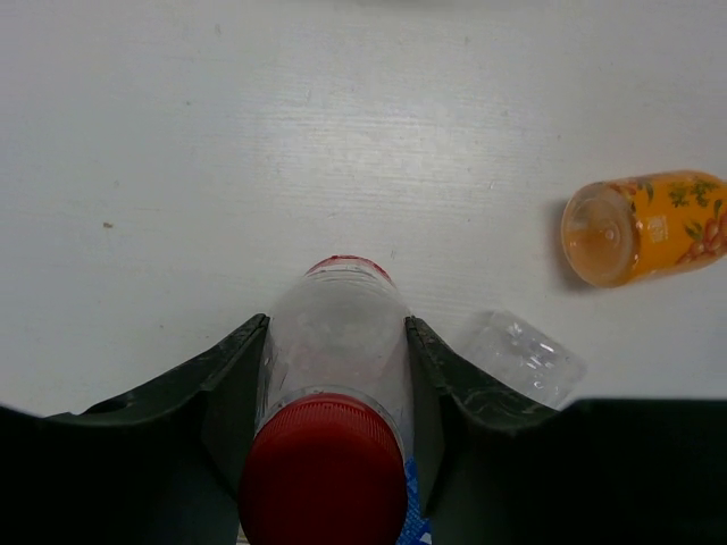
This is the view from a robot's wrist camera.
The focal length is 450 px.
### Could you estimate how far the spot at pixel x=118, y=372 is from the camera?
The camera is separated from the spot at pixel x=118, y=372 by 31.8 centimetres.

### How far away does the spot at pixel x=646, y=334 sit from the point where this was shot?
The depth of the spot at pixel x=646, y=334 is 31.5 centimetres.

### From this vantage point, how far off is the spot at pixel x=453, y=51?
The spot at pixel x=453, y=51 lies at roughly 29.6 centimetres from the camera.

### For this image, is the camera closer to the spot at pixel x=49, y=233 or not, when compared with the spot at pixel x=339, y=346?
no

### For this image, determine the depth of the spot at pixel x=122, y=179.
Seen from the camera, the spot at pixel x=122, y=179 lies at a depth of 30.5 centimetres.

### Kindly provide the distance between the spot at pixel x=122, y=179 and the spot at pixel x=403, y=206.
The distance of the spot at pixel x=122, y=179 from the spot at pixel x=403, y=206 is about 19.5 centimetres.

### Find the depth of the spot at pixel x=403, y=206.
The z-distance from the camera to the spot at pixel x=403, y=206 is 30.6 centimetres.

